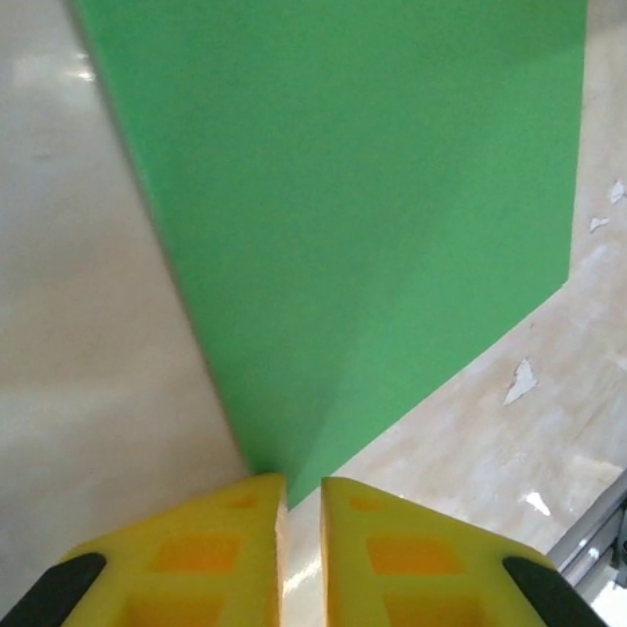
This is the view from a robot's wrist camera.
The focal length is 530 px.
Q: What's the left-right, up-down, front-back correction to get the jaws on the green sheet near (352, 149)? A rough figure will do.
A: 1 cm to the right, 6 cm up, 1 cm forward.
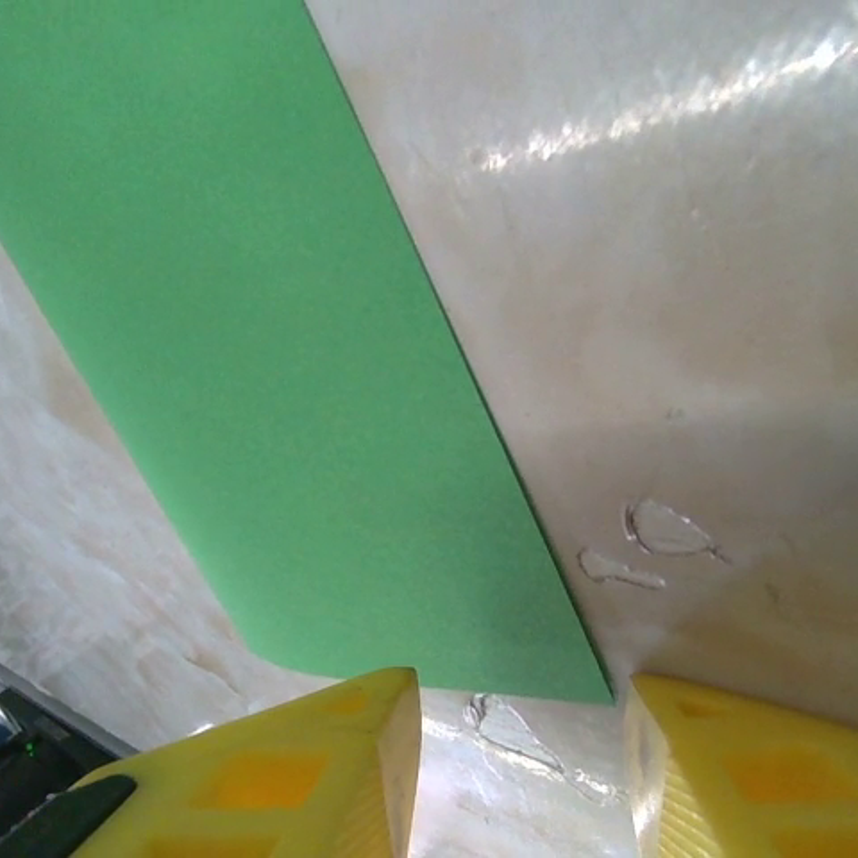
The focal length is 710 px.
Q: What's the left-right, up-down, front-back correction to get the jaws on the green sheet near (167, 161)? A rough figure will do.
A: 5 cm to the left, 7 cm up, 3 cm forward.
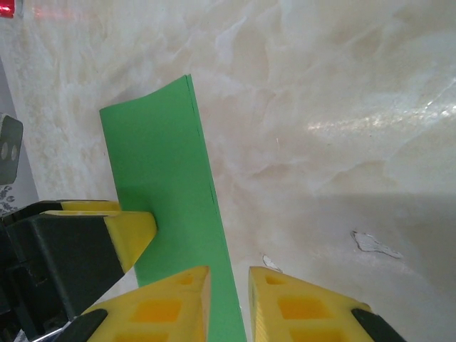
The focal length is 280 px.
Q: What's the left-right, up-down, front-back correction to get the jaws on the green sheet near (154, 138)? A rough figure will do.
A: 5 cm to the left, 1 cm up, 11 cm forward.
